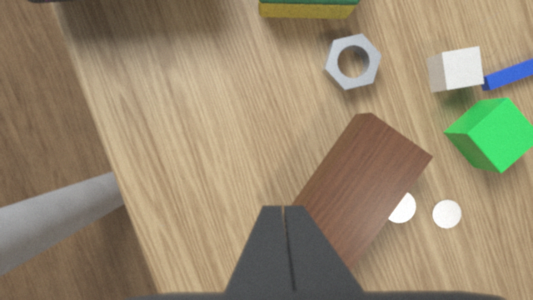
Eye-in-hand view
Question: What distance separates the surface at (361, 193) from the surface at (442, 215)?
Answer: 0.080m

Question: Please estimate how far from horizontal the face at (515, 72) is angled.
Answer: 0 degrees

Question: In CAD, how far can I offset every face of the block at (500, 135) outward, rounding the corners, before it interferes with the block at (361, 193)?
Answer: 0.027m

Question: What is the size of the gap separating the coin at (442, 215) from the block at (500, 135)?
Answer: 0.027m

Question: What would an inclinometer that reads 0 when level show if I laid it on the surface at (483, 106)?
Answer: 90 degrees

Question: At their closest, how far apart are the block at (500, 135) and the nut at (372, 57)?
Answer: 0.063m

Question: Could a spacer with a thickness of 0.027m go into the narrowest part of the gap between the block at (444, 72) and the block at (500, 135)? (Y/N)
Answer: N

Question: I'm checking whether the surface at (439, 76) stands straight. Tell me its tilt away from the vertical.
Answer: 0 degrees

